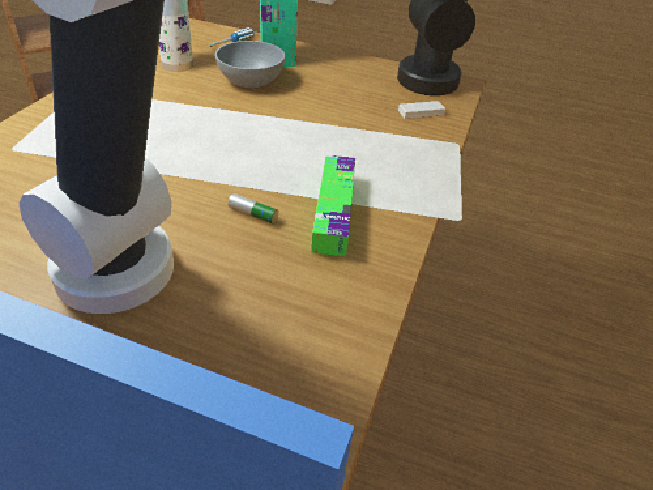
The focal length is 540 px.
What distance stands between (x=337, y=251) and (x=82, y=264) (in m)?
0.302

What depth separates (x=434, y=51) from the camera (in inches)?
40.28

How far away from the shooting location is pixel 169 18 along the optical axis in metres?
0.994

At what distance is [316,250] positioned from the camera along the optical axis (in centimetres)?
69.9

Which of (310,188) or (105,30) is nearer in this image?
(105,30)

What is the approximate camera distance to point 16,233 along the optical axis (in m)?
0.694

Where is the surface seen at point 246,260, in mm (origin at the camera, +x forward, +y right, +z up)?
(686, -102, -20)

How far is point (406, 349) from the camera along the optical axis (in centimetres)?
159.4

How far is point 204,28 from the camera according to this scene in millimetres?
1242

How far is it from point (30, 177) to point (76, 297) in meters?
0.297

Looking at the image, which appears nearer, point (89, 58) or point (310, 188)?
point (89, 58)

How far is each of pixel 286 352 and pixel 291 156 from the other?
383mm

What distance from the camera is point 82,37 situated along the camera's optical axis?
0.383 m

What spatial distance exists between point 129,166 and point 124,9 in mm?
166

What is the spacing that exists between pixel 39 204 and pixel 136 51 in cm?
21.3

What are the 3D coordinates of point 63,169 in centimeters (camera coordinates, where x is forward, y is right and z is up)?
(50.1, -24.6, 7.1)

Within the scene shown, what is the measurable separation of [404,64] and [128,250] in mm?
710

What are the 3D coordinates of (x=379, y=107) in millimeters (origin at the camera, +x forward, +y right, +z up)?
(1009, 99, 257)

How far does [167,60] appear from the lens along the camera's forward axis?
3.446 ft

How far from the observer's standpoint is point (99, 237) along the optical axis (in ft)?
1.763
